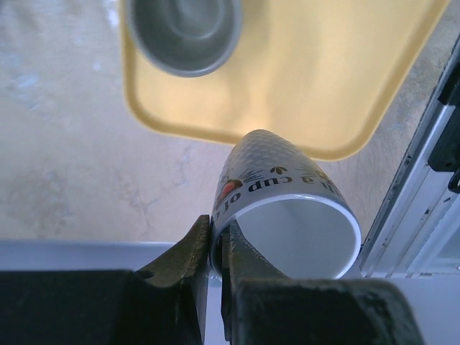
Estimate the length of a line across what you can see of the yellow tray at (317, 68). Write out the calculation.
Physical size: about 22.5 cm
Edge pixels: (124, 80), (402, 80)
Apparent size = 402 - 124 = 278 px
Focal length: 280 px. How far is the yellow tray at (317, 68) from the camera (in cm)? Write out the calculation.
Depth = focal length * physical size / apparent size = 280 * 22.5 / 278 = 22.7 cm
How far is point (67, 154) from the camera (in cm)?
29.2
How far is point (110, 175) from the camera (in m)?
0.308
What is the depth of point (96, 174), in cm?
30.8
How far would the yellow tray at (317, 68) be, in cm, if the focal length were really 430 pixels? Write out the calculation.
Depth = focal length * physical size / apparent size = 430 * 22.5 / 278 = 34.8 cm
